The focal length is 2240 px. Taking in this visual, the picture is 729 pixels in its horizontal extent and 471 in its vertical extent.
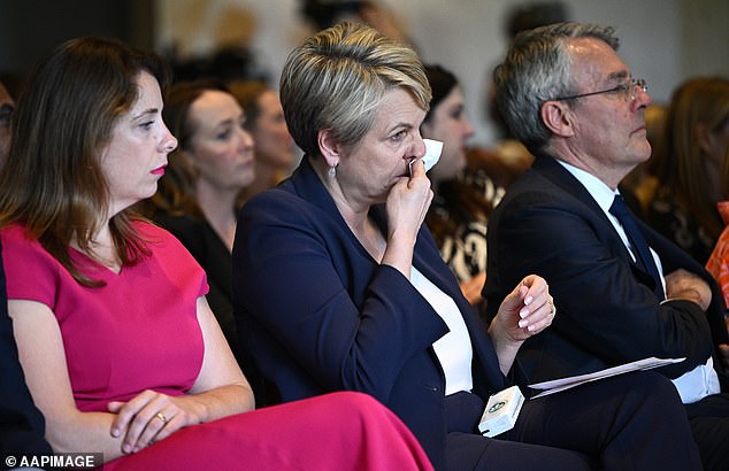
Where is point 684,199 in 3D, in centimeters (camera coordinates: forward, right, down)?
(903, 129, -15)

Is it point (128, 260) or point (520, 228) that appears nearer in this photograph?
point (128, 260)

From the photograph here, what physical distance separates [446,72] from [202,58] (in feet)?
25.0

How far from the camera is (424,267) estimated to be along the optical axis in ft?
19.3

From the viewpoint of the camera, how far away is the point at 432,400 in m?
5.23

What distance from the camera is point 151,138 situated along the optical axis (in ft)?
16.7

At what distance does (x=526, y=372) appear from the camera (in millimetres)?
6285

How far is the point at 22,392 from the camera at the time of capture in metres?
4.30

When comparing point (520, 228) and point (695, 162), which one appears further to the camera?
point (695, 162)

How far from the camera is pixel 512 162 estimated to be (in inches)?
460

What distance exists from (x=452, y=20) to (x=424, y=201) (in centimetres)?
1279

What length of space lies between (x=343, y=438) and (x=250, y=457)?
0.19 m

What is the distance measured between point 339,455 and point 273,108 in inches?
271

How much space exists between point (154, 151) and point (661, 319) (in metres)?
1.68

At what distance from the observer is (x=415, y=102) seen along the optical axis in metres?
5.62

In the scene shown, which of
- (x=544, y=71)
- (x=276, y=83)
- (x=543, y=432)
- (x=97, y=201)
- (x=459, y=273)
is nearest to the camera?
(x=97, y=201)

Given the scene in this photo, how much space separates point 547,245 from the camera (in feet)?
20.4

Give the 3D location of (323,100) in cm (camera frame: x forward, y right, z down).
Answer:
(555, -10, -33)

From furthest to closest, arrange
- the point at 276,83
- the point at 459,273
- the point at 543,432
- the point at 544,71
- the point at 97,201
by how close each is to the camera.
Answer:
1. the point at 276,83
2. the point at 459,273
3. the point at 544,71
4. the point at 543,432
5. the point at 97,201

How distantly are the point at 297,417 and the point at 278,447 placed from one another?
78mm

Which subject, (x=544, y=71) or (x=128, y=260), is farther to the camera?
(x=544, y=71)

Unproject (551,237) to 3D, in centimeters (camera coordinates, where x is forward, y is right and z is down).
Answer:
(620, 52, 0)

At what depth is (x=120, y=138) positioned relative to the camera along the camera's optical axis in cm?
500
